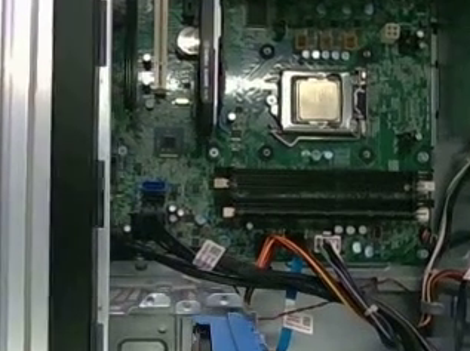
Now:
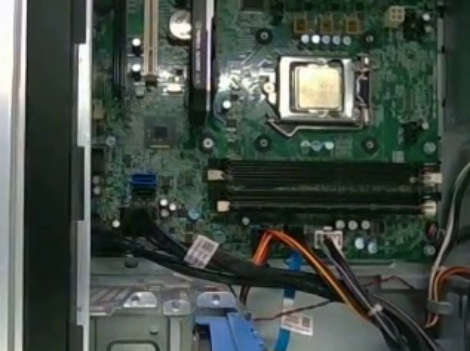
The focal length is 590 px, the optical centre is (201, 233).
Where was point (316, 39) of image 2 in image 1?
[316, 54]
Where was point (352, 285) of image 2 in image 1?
[349, 286]
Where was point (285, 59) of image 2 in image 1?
[287, 74]
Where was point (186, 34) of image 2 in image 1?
[193, 50]
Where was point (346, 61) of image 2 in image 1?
[344, 75]
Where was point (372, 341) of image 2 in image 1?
[369, 339]
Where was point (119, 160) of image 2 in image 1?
[130, 168]
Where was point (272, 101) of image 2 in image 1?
[274, 113]
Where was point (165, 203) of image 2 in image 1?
[173, 209]
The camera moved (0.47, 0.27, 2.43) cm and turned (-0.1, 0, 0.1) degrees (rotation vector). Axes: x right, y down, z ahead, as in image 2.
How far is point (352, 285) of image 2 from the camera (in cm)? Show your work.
Same point in image 1: (349, 286)
Lens distortion: small
Without the rotation = (349, 286) rotated by (0.1, 0, -0.1) degrees = (349, 285)
Shift in x = 349 - 352 = -3 px, too small to triangulate
Depth ≈ 35.9 cm
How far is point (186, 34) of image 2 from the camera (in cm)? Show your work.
Same point in image 1: (193, 50)
Lens distortion: small
Without the rotation = (193, 50) rotated by (0.1, 0, -0.1) degrees = (193, 49)
Shift in y = 49 - 34 = 15 px
Pixels from centre = 49 - 233 = -184 px
Depth = (focal length × move down - pixels from centre × move ahead) / shift = (590 × 0.27 - (-184) × 2.43) / 15 = (159.3 - (-447.12)) / 15 = 606.42 / 15 = 40.4 cm
